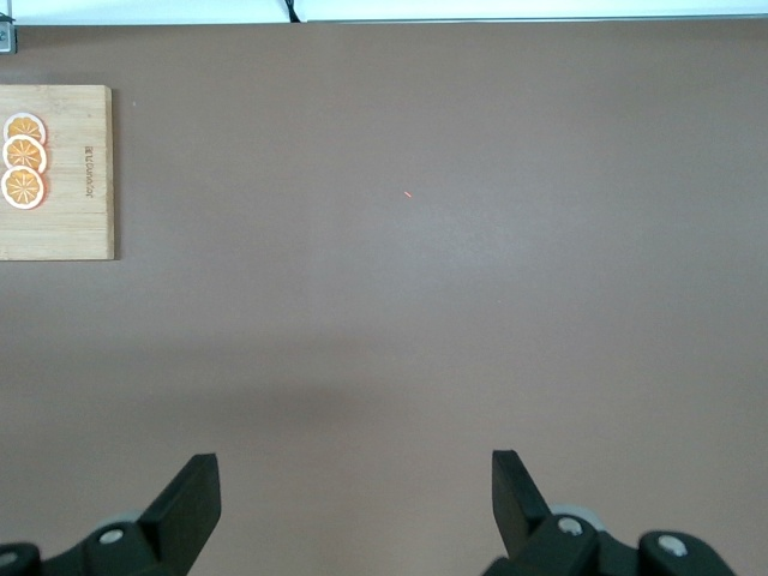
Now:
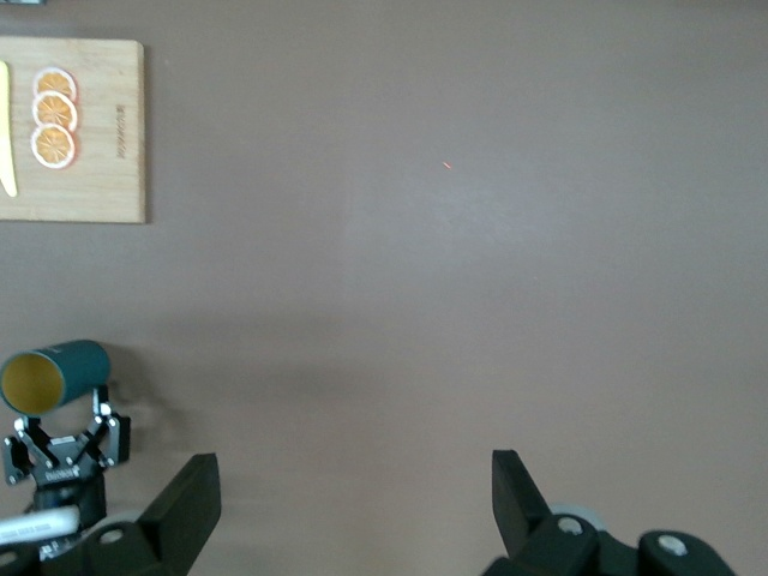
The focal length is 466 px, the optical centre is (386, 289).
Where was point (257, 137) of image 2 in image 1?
[222, 173]
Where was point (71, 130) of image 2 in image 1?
[40, 171]
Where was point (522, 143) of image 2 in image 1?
[480, 171]
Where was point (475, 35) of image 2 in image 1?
[430, 70]
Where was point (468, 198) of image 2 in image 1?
[430, 225]
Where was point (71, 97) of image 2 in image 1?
[40, 140]
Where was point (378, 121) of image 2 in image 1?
[339, 154]
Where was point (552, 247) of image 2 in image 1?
[514, 271]
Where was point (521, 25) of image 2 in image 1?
[474, 59]
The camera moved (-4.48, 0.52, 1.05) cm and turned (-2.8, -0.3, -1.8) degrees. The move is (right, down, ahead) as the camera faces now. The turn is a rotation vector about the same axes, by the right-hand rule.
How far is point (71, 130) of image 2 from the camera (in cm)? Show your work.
Match in image 1: (40, 171)
Lens distortion: small
Corrected for the turn = (40, 171) rotated by (2.8, 0.3, 1.8) degrees = (43, 136)
Disparity in x = 43 - 71 = -28 px
Pixels from centre = 43 - 386 = -343 px
Depth = (focal length * move right - pixels from centre * move ahead) / disparity = (466 * (-4.48) - (-343) * 1.05) / (-28) = (-2087.68 - (-360.15)) / (-28) = -1727.53 / (-28) = 61.7 cm
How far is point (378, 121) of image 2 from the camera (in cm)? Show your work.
Match in image 1: (339, 154)
Lens distortion: small
Corrected for the turn = (339, 154) rotated by (2.8, 0.3, 1.8) degrees = (345, 128)
Disparity in x = 345 - 378 = -33 px
Pixels from centre = 345 - 386 = -41 px
Depth = (focal length * move right - pixels from centre * move ahead) / disparity = (466 * (-4.48) - (-41) * 1.05) / (-33) = (-2087.68 - (-43.05)) / (-33) = -2044.63 / (-33) = 62.0 cm
